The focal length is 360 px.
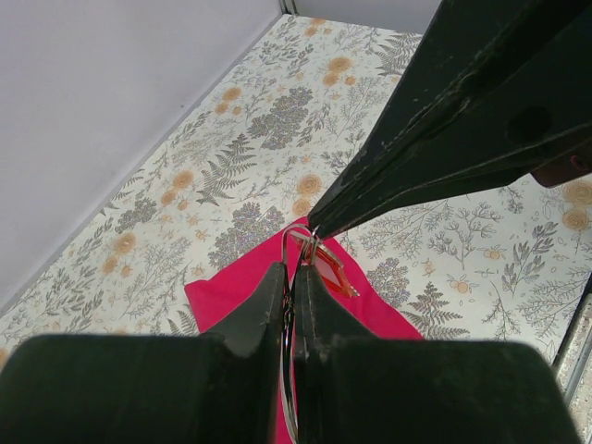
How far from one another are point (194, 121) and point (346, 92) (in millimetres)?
302

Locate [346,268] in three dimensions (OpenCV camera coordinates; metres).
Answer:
(0.061, 0.053, 0.459)

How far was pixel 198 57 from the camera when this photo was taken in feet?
2.405

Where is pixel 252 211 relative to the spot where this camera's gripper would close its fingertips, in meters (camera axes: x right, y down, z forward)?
(-0.067, -0.043, 0.414)

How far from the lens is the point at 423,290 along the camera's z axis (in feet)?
1.427

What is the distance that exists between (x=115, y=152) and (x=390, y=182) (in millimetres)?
690

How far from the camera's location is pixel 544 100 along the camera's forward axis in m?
0.072

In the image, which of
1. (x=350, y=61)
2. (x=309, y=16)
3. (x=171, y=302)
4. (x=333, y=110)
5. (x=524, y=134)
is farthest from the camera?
(x=309, y=16)

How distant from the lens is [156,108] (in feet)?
2.317

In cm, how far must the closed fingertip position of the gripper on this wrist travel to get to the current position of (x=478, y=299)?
34.6

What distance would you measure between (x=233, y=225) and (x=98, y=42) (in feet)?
1.224

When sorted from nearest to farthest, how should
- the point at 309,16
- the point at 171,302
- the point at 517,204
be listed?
the point at 517,204 < the point at 171,302 < the point at 309,16

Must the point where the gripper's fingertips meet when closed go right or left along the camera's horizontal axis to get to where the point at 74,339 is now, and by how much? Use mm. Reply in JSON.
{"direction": "left", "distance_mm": 17}

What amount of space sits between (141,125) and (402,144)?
70.2 centimetres

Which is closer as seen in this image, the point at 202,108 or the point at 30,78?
the point at 30,78

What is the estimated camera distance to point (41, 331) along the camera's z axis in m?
0.559

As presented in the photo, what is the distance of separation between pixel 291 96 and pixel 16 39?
0.420 meters

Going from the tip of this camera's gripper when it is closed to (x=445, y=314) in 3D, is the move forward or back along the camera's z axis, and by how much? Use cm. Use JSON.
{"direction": "forward", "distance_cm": 26.6}

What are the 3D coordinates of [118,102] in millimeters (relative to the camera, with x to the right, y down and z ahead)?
(-322, -224, 641)

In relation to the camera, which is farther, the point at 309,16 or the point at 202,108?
the point at 309,16

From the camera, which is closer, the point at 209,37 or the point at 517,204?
the point at 517,204

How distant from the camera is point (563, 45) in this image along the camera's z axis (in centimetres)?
6.7

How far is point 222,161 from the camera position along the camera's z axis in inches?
25.04

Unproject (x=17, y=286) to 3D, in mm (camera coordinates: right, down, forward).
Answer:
(-494, 105, 625)

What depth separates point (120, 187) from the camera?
0.676 m

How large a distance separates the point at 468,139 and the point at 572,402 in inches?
15.47

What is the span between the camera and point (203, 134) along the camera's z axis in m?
0.687
